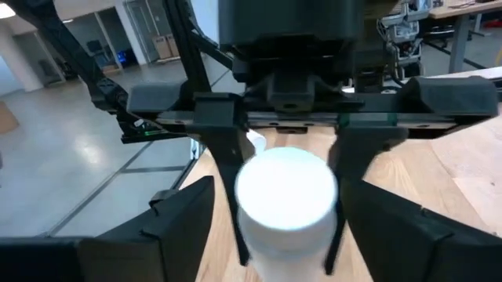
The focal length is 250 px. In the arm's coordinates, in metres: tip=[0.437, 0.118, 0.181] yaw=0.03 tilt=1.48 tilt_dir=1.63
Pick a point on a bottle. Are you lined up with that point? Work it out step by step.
Bottle: pixel (286, 188)
Going straight down, the gripper lands at: (276, 186)
Gap right in the image ≈ 0.004 m
Gap up in the image ≈ -0.014 m
Image right, in the arm's axes = (cos(yaw), sin(yaw)) = (cos(0.03), sin(0.03)) = (1.000, 0.030)
Image up, in the arm's axes = (-sin(yaw), cos(yaw)) = (-0.030, 1.000)
Move = gap right × image right + gap up × image up = 0.004 × (1.000, 0.030) + (-0.014) × (-0.030, 1.000) = (0.004, -0.014) m
Goal = tip + move = (0.437, 0.118) + (0.004, -0.014) = (0.441, 0.104) m
Length of the move = √(0.004² + (-0.014)²) = 0.015 m
Lined up (within 0.02 m)? 0.015 < 0.02, so yes
